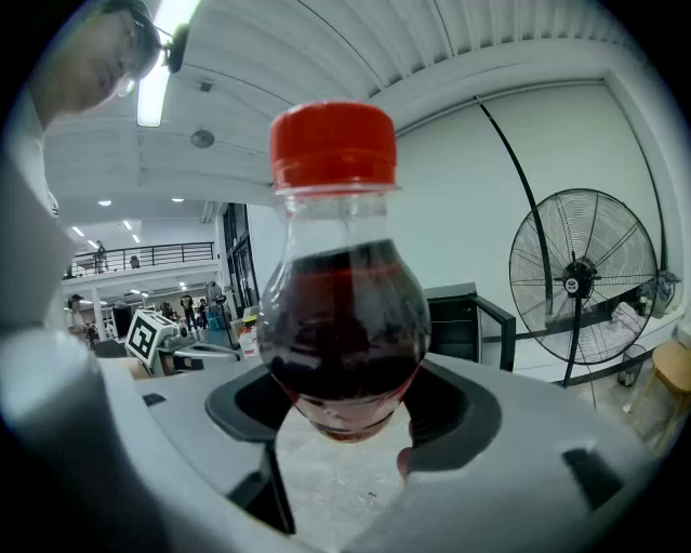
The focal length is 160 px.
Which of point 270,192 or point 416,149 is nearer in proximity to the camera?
point 416,149

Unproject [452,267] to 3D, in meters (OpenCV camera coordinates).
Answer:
(0.943, -0.074, 1.286)

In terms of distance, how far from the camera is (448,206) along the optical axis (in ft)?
4.03

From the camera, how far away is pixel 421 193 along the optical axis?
1353 millimetres

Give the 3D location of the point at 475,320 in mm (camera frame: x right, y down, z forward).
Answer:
(696, 241, 727)

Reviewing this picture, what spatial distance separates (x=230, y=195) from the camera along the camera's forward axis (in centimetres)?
193.7

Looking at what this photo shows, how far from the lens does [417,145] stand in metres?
1.27

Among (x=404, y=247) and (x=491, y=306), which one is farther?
(x=404, y=247)

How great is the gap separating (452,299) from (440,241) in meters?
0.70

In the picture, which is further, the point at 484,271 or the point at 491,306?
the point at 484,271

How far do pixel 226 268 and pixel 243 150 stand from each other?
18.304 feet

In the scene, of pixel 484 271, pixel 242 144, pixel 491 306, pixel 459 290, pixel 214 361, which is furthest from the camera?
pixel 242 144

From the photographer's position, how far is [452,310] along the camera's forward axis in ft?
2.90

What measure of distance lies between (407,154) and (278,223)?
2.08 meters

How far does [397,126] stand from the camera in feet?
4.10

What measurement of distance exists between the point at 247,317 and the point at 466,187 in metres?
4.29

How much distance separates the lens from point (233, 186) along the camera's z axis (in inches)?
75.25

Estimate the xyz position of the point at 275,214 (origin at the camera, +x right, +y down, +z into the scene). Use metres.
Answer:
(-1.185, -1.037, 2.523)

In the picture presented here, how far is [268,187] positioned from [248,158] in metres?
0.75

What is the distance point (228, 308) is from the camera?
17.573ft

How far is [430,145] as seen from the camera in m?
1.19

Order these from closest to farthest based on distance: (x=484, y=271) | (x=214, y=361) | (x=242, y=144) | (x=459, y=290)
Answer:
(x=214, y=361) → (x=459, y=290) → (x=484, y=271) → (x=242, y=144)

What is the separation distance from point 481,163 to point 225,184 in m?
3.00
